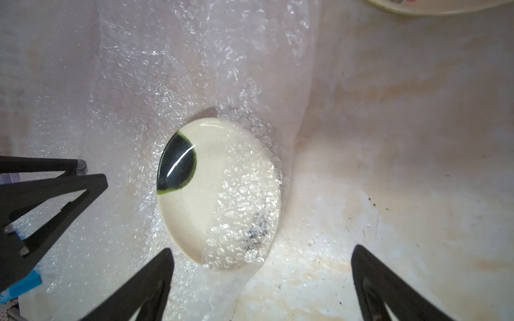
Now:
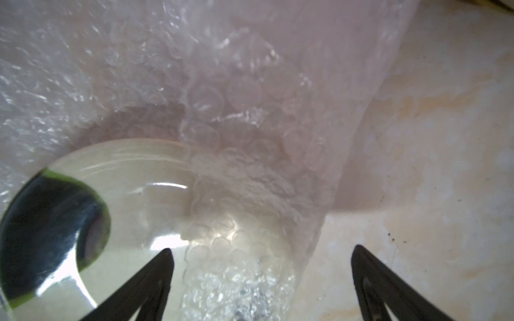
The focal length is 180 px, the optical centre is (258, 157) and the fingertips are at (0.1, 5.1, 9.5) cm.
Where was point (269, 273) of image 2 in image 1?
[267, 202]
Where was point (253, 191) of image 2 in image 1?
[256, 144]
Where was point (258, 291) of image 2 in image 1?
[261, 215]
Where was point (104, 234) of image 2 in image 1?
[193, 169]
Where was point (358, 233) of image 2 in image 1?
[339, 193]
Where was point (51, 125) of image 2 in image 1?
[181, 116]
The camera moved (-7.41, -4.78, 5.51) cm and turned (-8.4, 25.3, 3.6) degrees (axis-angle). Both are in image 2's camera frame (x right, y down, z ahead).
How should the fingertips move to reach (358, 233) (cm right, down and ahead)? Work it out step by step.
In image 1: (339, 193)
Lens distortion: small
Corrected for the turn = (339, 193) rotated by (8.4, -25.3, -3.6) degrees = (255, 162)
Parallax in x = 255 - 358 = -103 px
Pixels from centre = 255 - 258 = -3 px
Depth = (focal length * move right - pixels from centre * move ahead) / parallax = (180 * (-7.41) - (-3) * 5.51) / (-103) = (-1333.8 - (-16.53)) / (-103) = -1317.27 / (-103) = 12.8 cm
Right of the camera ≈ 7.2 cm
Down from the camera ≈ 5.0 cm
Offset = (right, down, depth) - fingertips = (7.2, 5.0, 12.8) - (0.1, 5.1, 9.5) = (7.1, -0.1, 3.3) cm
Between the fingers? no
